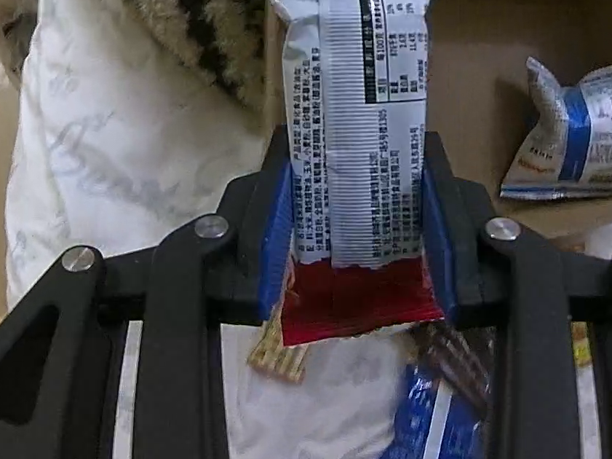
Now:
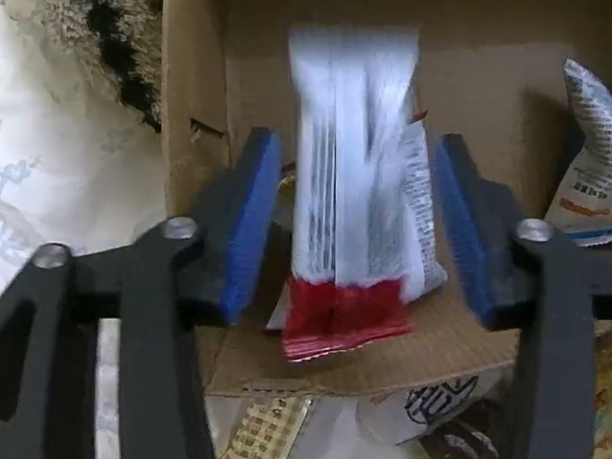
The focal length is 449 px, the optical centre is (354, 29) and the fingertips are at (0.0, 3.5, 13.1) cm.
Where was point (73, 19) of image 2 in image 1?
[166, 2]
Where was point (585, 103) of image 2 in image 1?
[539, 89]
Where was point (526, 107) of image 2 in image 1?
[497, 91]
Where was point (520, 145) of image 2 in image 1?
[491, 120]
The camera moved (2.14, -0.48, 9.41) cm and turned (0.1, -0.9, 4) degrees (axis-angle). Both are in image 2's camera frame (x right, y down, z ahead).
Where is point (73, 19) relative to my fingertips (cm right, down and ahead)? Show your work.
Same point in image 1: (166, 2)
Lens distortion: too large to triangulate
Depth by eye ≈ 21.1 cm
Right of the camera ≈ -15.4 cm
Down from the camera ≈ -0.6 cm
Offset = (right, down, depth) − fingertips = (-15.4, -0.6, 21.1) − (0.0, 3.5, 13.1) = (-15.4, -4.1, 8.0) cm
Between the fingers? no
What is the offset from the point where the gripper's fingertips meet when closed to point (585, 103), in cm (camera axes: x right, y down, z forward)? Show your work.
Same point in image 1: (539, 89)
Lens distortion: too large to triangulate
Depth by eye ≈ 21.5 cm
Right of the camera ≈ 12.3 cm
Down from the camera ≈ 3.9 cm
Offset = (right, down, depth) − fingertips = (12.3, 3.9, 21.5) − (0.0, 3.5, 13.1) = (12.3, 0.4, 8.4) cm
Between the fingers? no
